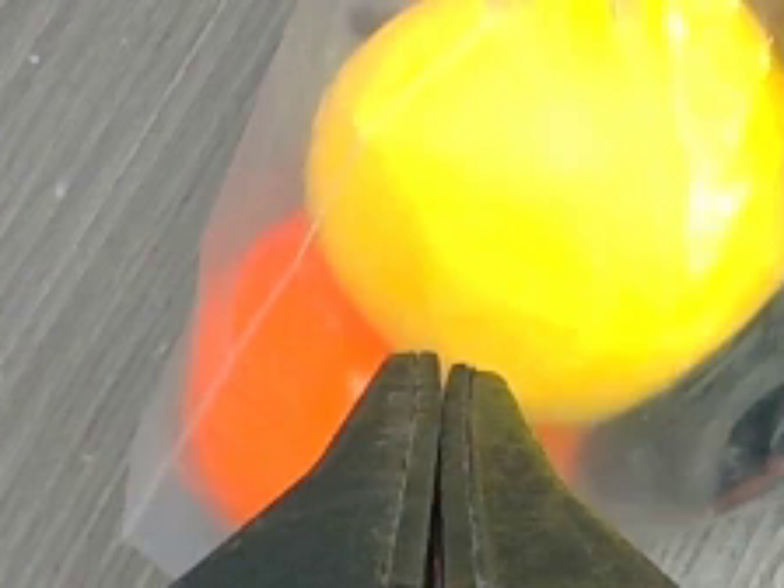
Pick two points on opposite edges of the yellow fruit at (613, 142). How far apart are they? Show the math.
Physical size: about 7.2 cm
Opposite edges: (369, 317), (765, 34)
Size in the image = sqrt((765 - 369)^2 + (317 - 34)^2) = 487 px
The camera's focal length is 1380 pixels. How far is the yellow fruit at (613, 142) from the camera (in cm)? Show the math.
Distance = focal length * physical size / size in the image = 1380 * 7.2 / 487 = 20.4 cm
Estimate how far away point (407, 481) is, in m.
0.11
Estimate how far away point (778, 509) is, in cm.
35.1
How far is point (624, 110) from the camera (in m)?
0.19
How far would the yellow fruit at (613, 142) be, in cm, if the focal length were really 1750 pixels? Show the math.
Distance = focal length * physical size / size in the image = 1750 * 7.2 / 487 = 25.9 cm
